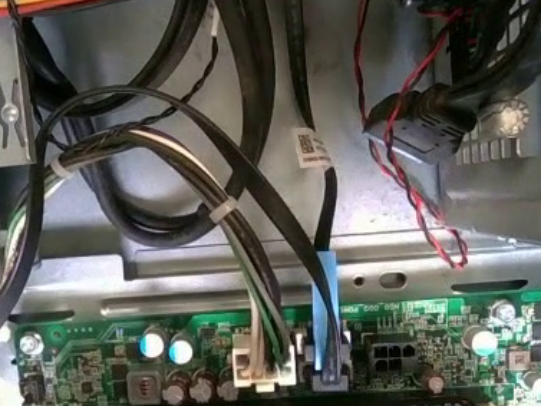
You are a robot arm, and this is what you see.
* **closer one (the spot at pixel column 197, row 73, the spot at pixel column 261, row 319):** the spot at pixel column 261, row 319
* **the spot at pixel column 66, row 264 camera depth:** 18.8 cm
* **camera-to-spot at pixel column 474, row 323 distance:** 18.8 cm
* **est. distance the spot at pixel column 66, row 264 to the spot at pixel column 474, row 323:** 13.7 cm
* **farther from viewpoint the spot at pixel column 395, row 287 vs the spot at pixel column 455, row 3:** the spot at pixel column 395, row 287
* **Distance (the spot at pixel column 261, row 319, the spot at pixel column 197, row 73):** 9.2 cm
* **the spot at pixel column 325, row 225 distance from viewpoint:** 18.4 cm
